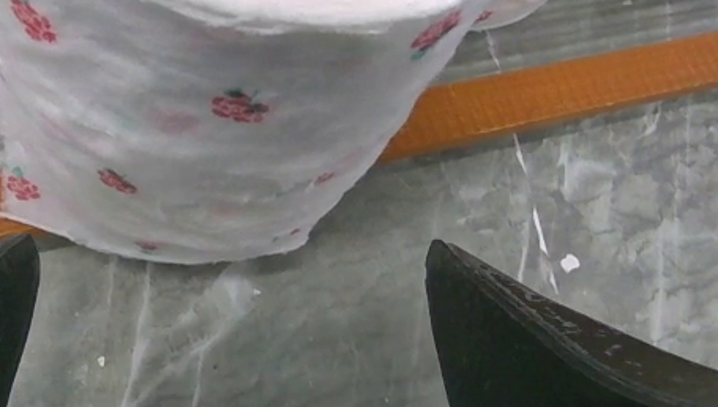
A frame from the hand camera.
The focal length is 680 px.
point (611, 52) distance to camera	259 millimetres
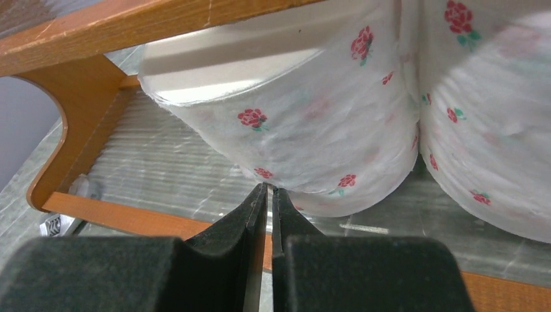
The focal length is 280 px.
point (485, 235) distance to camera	148 millimetres
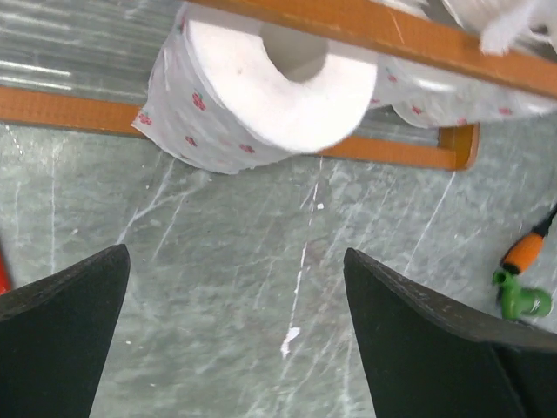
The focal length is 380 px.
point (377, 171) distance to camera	401 millimetres
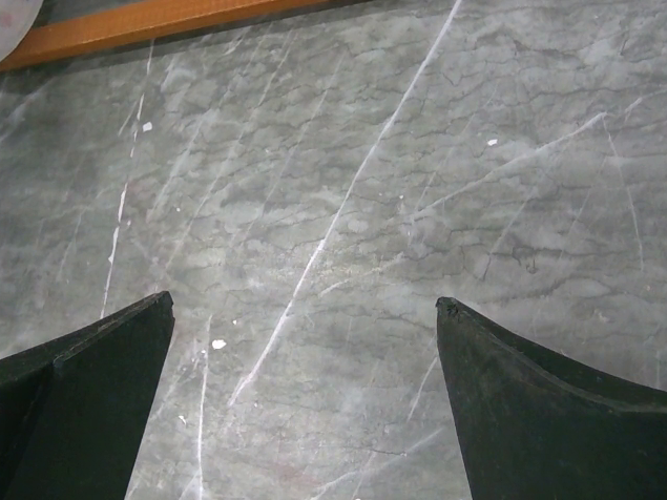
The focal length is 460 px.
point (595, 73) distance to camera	203 millimetres
